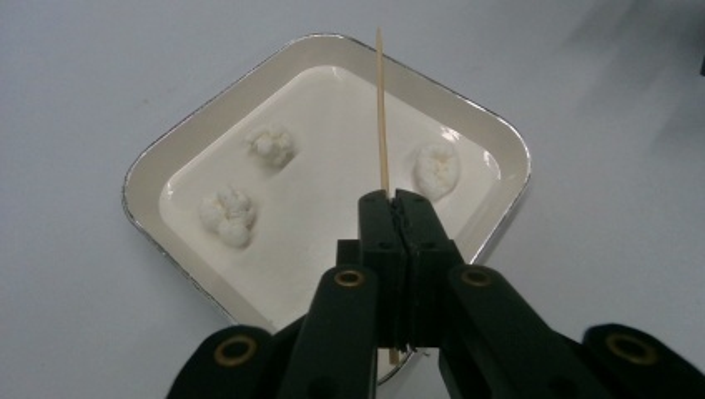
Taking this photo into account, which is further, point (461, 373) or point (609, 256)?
point (609, 256)

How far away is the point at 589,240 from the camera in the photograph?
0.548 ft

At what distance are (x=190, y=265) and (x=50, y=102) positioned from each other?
15.3 cm

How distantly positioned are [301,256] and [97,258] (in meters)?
0.095

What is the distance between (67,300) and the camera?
0.156 meters

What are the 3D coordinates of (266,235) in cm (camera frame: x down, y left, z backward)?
(1.6, 4.0, -16.8)

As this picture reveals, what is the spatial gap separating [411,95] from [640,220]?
0.423ft

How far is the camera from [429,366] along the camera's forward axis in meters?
0.142

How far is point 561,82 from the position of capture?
217mm

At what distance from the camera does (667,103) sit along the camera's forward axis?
20.7 cm

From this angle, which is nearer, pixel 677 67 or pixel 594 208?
pixel 594 208

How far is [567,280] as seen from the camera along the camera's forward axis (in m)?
0.158

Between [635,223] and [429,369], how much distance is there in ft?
0.402

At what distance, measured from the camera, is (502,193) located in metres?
0.174

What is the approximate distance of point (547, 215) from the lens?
0.569 feet

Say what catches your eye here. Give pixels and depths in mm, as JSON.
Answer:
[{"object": "thin wooden skewer", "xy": [381, 117], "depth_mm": 197}, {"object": "tray", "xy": [150, 167], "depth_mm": 172}]

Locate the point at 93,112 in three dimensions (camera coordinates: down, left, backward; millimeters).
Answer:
(-51, 151, -208)

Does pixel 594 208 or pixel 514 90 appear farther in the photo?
pixel 514 90
